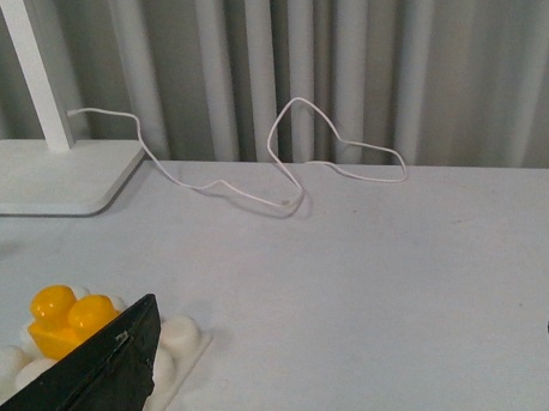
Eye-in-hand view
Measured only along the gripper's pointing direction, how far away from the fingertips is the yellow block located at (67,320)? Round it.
roughly 14 centimetres
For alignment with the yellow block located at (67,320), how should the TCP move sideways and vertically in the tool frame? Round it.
15 centimetres left / 14 centimetres down
